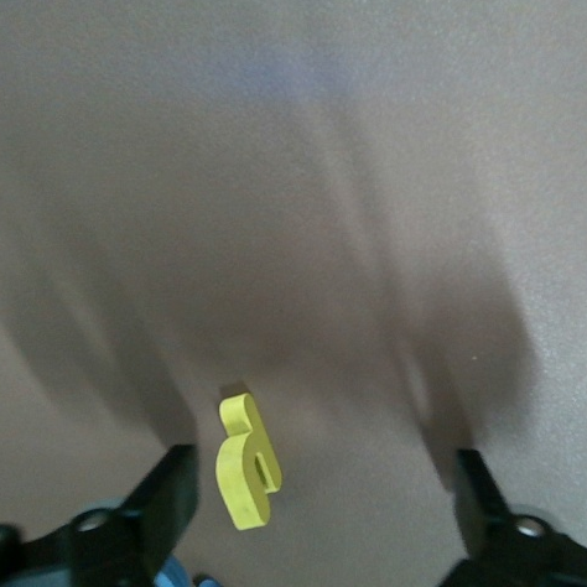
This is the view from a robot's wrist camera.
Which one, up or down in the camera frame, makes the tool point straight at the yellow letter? Up
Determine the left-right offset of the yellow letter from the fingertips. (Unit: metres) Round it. Left 0.02 m
